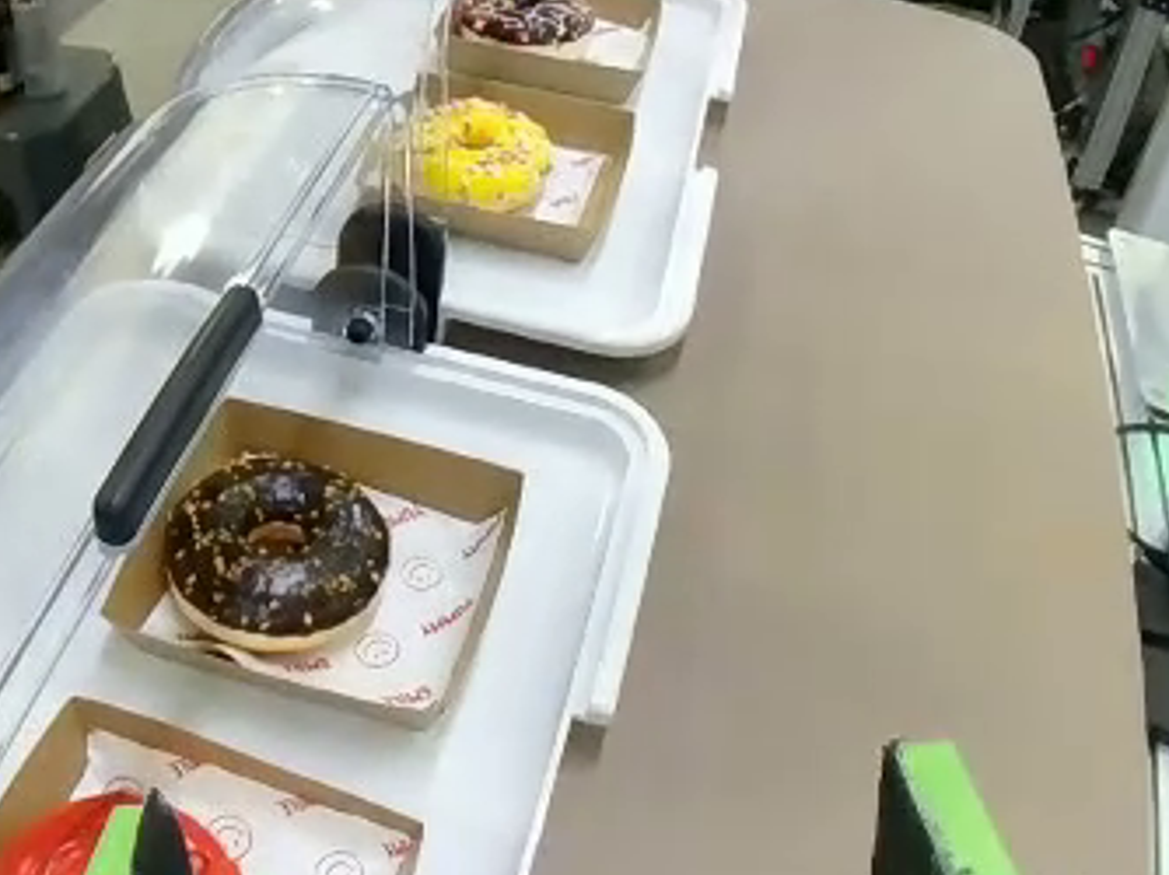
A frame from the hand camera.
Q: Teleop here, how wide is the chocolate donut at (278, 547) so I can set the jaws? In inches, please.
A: I'd estimate 3.6 in.
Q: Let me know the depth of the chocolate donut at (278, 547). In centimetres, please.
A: I'd say 51.8 cm.
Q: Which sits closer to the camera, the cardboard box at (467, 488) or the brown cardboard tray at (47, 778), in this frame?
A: The brown cardboard tray, it seems.
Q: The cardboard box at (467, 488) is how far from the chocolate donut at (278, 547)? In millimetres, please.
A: Close to 91 mm.
